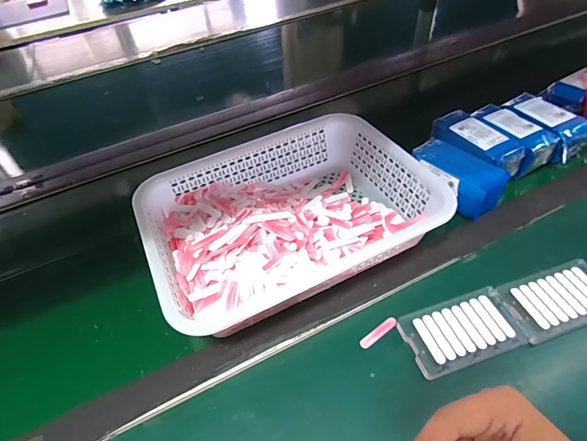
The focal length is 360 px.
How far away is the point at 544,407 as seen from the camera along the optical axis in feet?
1.16

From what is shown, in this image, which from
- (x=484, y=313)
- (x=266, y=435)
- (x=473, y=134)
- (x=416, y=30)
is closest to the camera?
(x=266, y=435)

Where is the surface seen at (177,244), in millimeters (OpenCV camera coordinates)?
(-152, 32, 470)

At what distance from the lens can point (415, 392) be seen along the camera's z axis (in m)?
0.36

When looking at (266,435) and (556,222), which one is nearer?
(266,435)

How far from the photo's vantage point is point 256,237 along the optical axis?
1.476 ft

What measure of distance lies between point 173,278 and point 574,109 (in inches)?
27.58

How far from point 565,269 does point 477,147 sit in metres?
0.20

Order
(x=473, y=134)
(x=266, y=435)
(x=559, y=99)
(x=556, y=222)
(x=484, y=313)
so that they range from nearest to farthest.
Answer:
(x=266, y=435), (x=484, y=313), (x=556, y=222), (x=473, y=134), (x=559, y=99)

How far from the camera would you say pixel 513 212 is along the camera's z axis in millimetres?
520

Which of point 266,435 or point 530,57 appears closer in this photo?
point 266,435

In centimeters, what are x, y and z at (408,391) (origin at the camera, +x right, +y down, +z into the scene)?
(11.5, 17.1, 36.7)

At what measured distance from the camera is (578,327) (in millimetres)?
395

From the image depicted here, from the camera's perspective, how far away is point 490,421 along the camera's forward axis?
0.23 meters

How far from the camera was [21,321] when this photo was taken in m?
0.60

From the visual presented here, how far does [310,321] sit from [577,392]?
267 millimetres

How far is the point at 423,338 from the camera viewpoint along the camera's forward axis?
39.2 centimetres

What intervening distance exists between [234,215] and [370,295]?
0.20m

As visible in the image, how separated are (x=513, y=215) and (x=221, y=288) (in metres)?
0.41

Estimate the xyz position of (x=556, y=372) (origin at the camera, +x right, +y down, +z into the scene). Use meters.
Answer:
(0.261, 0.152, 0.369)

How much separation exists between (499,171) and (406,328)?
0.884 feet

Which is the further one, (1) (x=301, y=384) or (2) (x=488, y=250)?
(2) (x=488, y=250)

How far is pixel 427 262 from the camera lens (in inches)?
18.43
